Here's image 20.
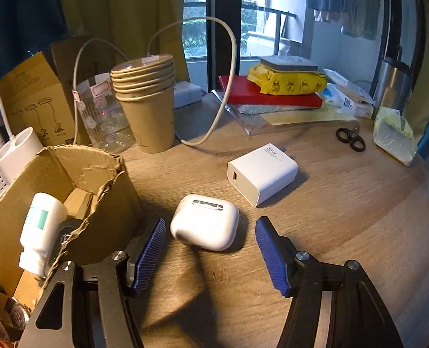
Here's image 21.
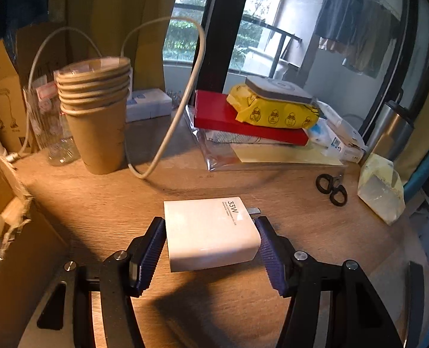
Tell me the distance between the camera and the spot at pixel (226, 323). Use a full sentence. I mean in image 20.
The spot at pixel (226, 323) appears at a camera distance of 0.098 m.

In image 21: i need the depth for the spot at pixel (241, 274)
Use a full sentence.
Measured from the camera, the spot at pixel (241, 274) is 0.133 m away.

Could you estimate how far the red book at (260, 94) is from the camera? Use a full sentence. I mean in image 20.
Seen from the camera, the red book at (260, 94) lies at a depth of 0.267 m.

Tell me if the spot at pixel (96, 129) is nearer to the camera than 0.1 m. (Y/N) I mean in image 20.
N.

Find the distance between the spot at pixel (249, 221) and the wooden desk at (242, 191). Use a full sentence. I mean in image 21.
The straight-line distance between the spot at pixel (249, 221) and the wooden desk at (242, 191) is 0.090 m.

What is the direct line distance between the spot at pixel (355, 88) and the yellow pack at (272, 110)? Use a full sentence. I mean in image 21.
The Euclidean distance from the spot at pixel (355, 88) to the yellow pack at (272, 110) measures 2.073 m.

